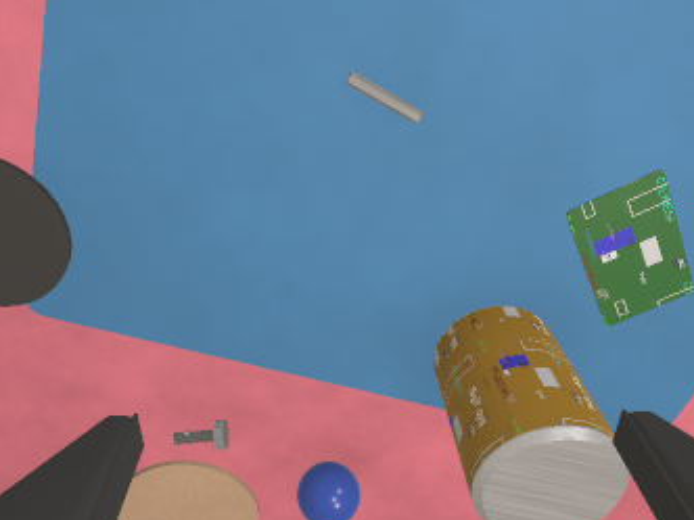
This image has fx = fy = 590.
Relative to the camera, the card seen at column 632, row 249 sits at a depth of 34.3 cm.
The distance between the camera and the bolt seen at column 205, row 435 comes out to 37.7 cm.
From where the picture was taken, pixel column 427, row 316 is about 35.8 cm away.
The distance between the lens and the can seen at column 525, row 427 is 26.5 cm.
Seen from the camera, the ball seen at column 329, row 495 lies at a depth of 37.3 cm.
